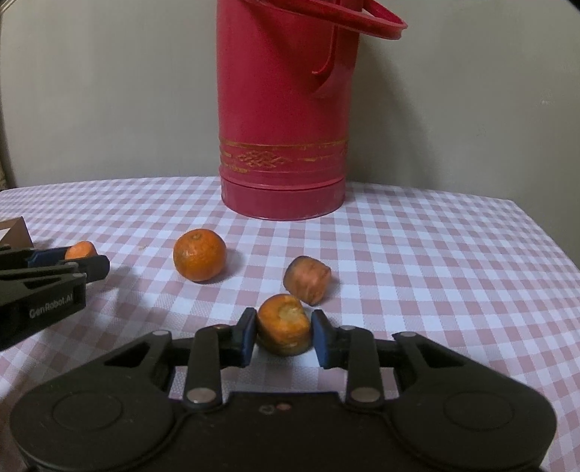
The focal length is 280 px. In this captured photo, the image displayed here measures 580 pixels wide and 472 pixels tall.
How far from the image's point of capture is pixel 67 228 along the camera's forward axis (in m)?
0.275

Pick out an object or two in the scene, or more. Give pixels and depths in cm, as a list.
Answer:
- darker carrot stub [308, 280]: 17.9 cm
- plain grey wall [104, 88]: 36.5 cm
- tall red jug [284, 118]: 24.2 cm
- mandarin [200, 254]: 19.3 cm

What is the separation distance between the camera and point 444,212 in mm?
325

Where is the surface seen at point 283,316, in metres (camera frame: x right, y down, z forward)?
(-0.003, 0.040, 0.136)

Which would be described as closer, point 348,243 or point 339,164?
point 348,243

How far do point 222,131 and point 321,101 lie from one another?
0.115 metres

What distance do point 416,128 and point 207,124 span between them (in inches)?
12.56

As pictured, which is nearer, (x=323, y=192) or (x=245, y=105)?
(x=245, y=105)

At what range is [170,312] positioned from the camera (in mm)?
180

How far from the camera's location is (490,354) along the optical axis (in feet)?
0.477

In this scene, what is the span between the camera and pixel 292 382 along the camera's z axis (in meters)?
0.141

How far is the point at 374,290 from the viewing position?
205 millimetres

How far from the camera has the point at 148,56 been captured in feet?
1.112

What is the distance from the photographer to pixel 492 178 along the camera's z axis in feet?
1.269

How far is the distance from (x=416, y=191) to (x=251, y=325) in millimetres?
345

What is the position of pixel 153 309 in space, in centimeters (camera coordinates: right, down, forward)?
(-9.9, 5.3, 18.1)

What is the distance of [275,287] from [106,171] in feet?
1.499

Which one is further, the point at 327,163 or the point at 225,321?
the point at 327,163
